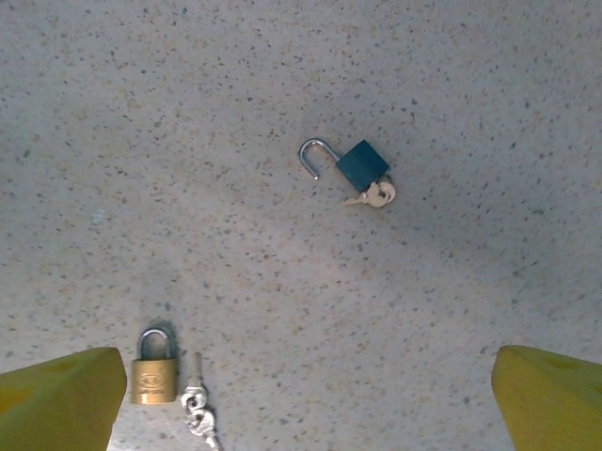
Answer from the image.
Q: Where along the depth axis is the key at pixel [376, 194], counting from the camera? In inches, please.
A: 9.1 in
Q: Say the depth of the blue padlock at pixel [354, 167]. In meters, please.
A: 0.230 m
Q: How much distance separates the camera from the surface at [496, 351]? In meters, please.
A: 0.225 m
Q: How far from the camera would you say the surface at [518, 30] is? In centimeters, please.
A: 25.7 cm
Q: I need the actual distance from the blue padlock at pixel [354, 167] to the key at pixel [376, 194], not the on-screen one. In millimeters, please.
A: 22 mm
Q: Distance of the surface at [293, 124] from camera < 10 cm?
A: nope
